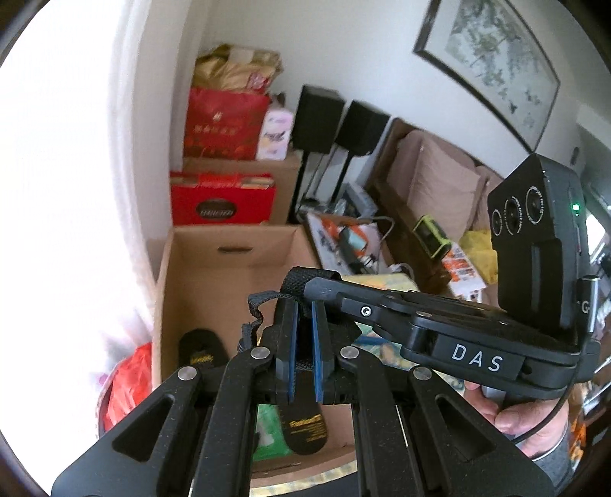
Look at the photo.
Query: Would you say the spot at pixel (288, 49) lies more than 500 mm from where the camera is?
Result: Yes
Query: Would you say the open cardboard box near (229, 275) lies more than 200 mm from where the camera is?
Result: Yes
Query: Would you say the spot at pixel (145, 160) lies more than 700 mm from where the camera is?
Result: No
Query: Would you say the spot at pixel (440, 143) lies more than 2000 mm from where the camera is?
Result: No
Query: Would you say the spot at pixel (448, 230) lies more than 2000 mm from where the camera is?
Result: No
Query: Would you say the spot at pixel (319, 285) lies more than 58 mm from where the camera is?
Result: Yes
